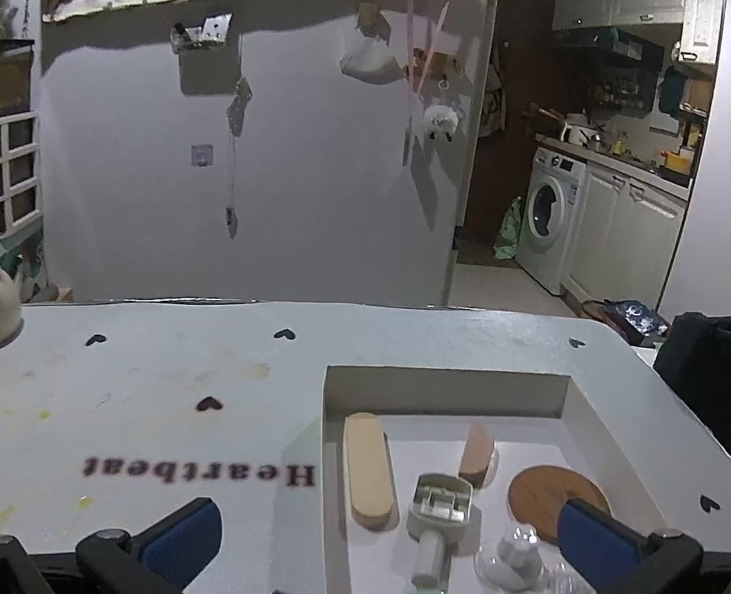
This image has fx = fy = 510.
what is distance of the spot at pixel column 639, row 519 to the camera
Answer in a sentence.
The photo places the spot at pixel column 639, row 519 at a depth of 36.2 cm.
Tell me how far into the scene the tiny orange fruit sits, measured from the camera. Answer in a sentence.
The camera can't see the tiny orange fruit from here.
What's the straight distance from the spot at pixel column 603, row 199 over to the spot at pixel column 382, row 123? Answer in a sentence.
A straight line from the spot at pixel column 603, row 199 to the spot at pixel column 382, row 123 would be 167.7 cm long.
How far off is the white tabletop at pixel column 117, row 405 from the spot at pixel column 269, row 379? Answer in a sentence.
The vector from the spot at pixel column 269, row 379 to the white tabletop at pixel column 117, row 405 has a length of 17.5 cm.
